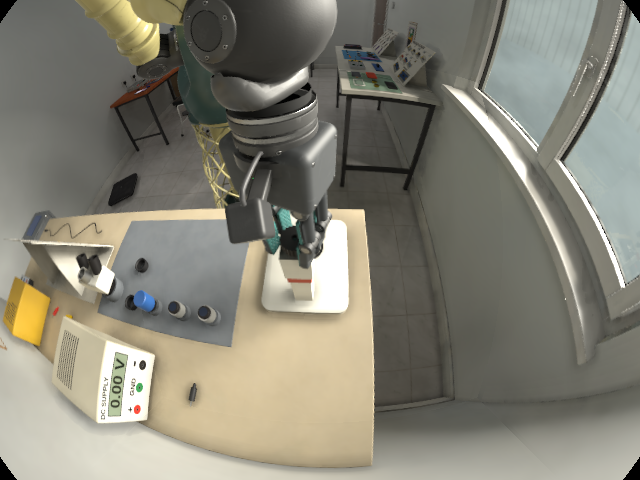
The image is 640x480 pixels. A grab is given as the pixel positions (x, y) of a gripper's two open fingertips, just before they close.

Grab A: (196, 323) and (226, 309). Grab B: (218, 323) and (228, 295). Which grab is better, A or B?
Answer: A

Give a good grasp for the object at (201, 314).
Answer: [[205, 328], [217, 306]]

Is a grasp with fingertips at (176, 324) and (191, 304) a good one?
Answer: Yes

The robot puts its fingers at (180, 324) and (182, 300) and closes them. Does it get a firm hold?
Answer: Yes

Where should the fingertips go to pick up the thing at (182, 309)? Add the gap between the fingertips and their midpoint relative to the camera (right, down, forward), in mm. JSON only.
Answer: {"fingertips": [[176, 322], [186, 301]], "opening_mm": 52, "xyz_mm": [-292, 152, 416]}

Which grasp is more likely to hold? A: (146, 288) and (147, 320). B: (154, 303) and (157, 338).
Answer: A

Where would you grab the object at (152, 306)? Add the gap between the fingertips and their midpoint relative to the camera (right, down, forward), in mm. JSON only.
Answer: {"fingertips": [[143, 314], [153, 292]], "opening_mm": 58, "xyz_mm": [-378, 140, 402]}

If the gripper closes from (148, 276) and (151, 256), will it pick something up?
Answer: No

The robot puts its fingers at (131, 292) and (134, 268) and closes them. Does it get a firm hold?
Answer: No

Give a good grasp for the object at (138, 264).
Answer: [[141, 278], [145, 255]]

